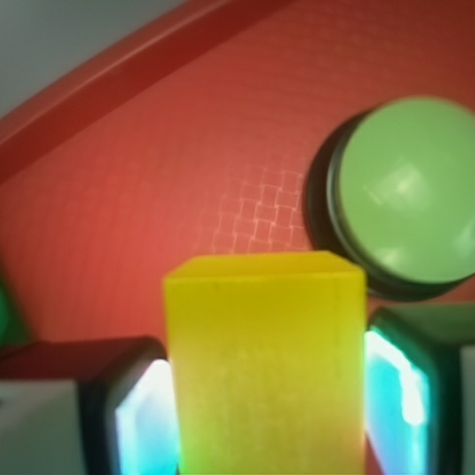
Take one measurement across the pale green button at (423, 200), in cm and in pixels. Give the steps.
True span ≈ 7.1 cm
Endpoints: (369, 111), (470, 277)
Span in pixels = √((470 − 369)² + (277 − 111)²) = 194 px
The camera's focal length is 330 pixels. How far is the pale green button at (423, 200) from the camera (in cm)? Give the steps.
Distance from the camera = focal length × true span / span in pixels = 330 × 7.1 / 194 = 12.1 cm
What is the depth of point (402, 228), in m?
0.113
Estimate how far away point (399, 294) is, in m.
0.124
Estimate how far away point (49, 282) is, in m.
0.143
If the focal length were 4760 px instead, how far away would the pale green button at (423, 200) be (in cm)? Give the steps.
Distance from the camera = focal length × true span / span in pixels = 4760 × 7.1 / 194 = 174.2 cm
